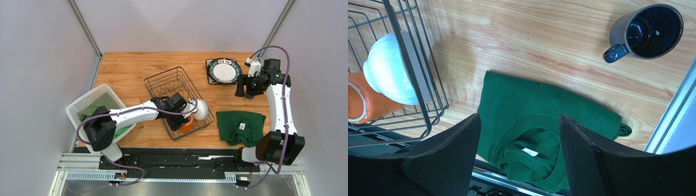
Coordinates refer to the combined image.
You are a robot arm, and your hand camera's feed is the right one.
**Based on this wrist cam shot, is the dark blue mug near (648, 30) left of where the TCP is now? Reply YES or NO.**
NO

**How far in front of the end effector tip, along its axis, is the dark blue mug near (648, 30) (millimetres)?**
163

